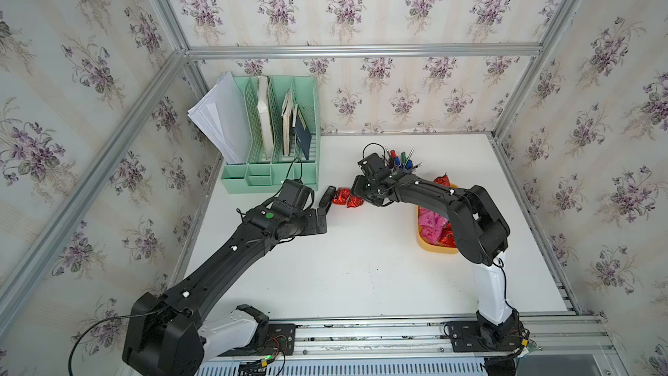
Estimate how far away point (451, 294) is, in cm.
83.9
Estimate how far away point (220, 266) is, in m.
0.468
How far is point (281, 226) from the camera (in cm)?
56.4
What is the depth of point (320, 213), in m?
0.756
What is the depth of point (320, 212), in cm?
75.6
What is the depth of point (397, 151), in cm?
98.9
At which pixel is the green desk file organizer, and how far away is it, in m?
(282, 116), 0.999 m
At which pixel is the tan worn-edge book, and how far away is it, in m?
(286, 113), 1.000 m
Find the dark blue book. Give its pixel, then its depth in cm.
(302, 132), 111.5 cm
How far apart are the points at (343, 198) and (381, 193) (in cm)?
28.5
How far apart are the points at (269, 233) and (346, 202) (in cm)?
47.5
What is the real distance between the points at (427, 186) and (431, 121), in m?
0.668
